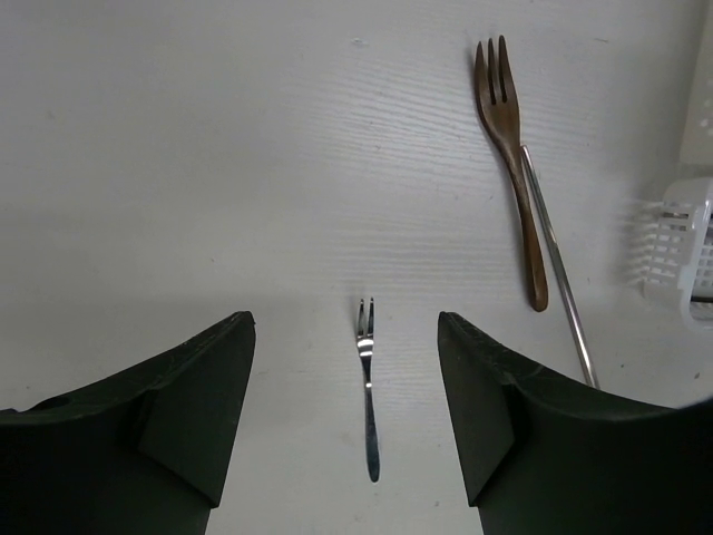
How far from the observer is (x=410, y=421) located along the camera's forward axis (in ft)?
0.92

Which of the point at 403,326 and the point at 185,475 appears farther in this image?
the point at 403,326

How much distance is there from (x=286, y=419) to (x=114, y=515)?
0.20 metres

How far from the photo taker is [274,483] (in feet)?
0.88

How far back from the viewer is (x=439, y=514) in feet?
0.98

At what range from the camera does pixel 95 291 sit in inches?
8.90

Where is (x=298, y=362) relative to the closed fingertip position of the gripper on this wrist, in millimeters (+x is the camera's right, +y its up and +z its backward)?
(-31, -36, -107)

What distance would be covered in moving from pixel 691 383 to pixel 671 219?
140 mm

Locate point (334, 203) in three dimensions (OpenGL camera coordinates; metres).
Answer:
(-0.014, 0.039, -0.244)

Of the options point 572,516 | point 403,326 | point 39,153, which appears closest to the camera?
point 572,516

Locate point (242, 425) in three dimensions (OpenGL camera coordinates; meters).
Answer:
(-0.070, -0.090, -0.257)

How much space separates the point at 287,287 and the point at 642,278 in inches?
9.51

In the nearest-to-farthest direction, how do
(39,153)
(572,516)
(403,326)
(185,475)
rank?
(572,516), (185,475), (39,153), (403,326)

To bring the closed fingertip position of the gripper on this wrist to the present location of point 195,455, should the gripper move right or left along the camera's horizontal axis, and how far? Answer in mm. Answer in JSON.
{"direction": "left", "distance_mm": 31}

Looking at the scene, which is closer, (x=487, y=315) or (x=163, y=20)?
(x=163, y=20)

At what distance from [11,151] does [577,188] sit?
313 millimetres

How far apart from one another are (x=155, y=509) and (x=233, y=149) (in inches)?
7.29

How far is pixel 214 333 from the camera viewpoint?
0.393 feet

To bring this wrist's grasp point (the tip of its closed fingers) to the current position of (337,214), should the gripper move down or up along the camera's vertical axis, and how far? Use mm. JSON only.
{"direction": "up", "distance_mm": 49}

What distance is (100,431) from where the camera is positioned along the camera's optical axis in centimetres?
6.3

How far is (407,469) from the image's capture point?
0.29m

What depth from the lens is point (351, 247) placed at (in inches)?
9.87

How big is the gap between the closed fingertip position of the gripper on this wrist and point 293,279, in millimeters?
103

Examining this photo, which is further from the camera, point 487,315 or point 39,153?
point 487,315

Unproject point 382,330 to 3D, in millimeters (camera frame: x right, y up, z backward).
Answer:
(14, -34, -264)

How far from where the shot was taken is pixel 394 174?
248 millimetres

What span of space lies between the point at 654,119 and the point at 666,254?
87 millimetres
